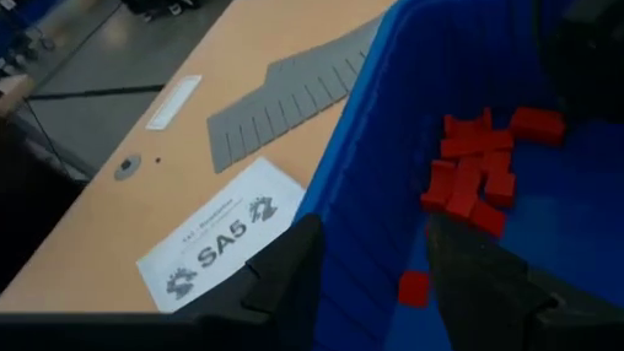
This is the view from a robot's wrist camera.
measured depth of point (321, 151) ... 66.5 centimeters
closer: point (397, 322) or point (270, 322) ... Point (270, 322)
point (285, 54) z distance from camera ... 92.0 centimeters
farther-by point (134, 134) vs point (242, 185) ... 33.9 centimeters
